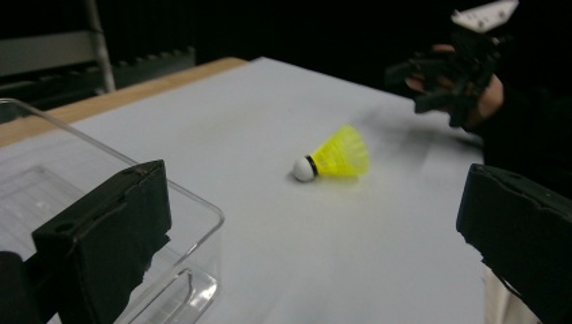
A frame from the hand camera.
Prompt: How wide should I open the fingers to get around the shuttlecock at (333,158)?
(A) 1.9 inches
(B) 1.0 inches
Response: A

Prompt: I'm curious how long the shuttlecock at (333,158) is.
(A) 2.9 inches
(B) 1.4 inches
Response: A

